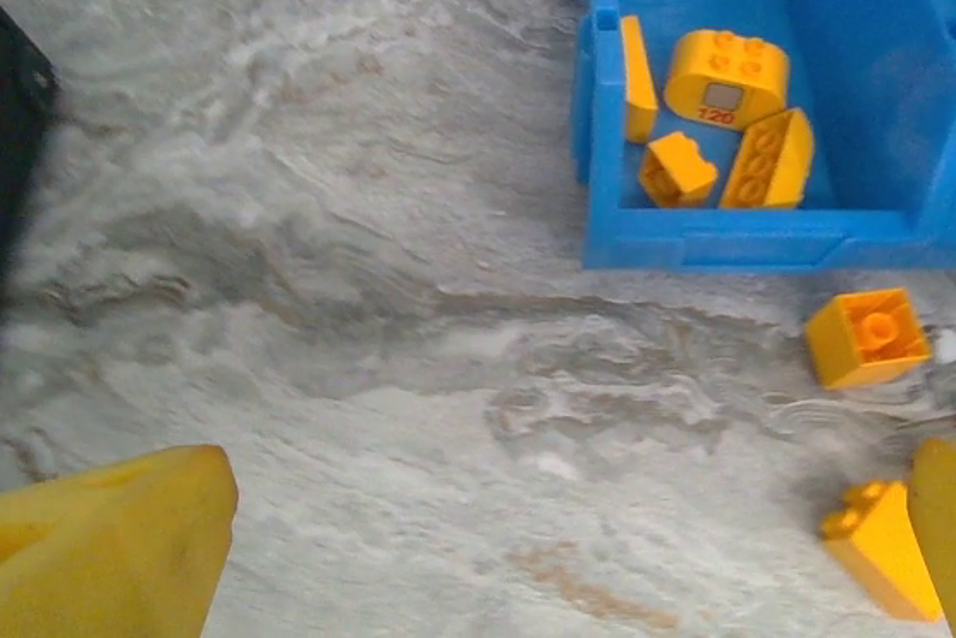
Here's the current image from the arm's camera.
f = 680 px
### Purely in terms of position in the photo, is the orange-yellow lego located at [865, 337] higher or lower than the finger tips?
Higher.

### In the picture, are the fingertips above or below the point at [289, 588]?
Above.

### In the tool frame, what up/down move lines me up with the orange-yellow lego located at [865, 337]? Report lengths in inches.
Down 4 inches.

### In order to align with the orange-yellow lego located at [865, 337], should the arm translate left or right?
Right.

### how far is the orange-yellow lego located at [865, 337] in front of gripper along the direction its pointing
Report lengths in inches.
7 inches.

